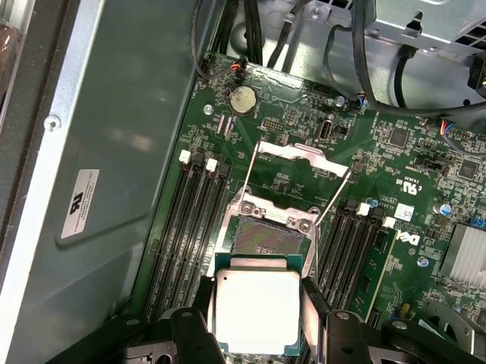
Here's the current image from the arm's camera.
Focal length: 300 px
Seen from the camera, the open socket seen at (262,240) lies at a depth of 235 mm.
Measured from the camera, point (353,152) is 233 mm away.
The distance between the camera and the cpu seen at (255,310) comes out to 147 mm.
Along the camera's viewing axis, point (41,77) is 85 mm out.
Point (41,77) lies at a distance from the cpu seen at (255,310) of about 127 mm.
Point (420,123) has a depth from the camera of 230 mm.
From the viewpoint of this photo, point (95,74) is 111 mm away.
